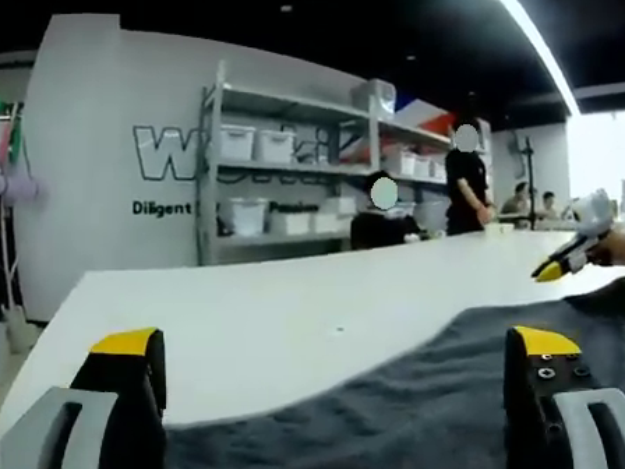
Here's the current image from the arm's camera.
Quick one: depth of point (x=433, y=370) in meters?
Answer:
0.3
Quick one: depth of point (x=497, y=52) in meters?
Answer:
2.6
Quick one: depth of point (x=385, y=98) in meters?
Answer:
2.9
